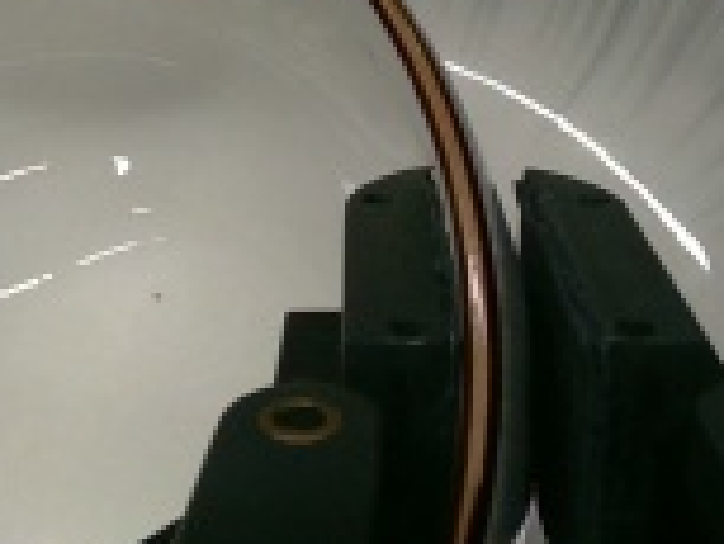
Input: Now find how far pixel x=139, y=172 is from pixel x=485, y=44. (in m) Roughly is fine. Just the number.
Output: 0.06
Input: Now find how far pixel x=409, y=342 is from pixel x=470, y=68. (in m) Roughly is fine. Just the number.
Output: 0.09
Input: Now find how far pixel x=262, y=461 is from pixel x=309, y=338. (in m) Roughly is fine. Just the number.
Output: 0.02
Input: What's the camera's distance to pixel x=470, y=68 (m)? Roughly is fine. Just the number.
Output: 0.16
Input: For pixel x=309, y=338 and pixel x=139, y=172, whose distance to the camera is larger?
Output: pixel x=139, y=172
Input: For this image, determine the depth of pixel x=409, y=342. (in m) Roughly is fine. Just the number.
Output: 0.08
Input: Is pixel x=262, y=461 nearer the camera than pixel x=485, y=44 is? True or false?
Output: true
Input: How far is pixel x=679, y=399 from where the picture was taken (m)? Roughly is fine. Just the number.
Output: 0.08
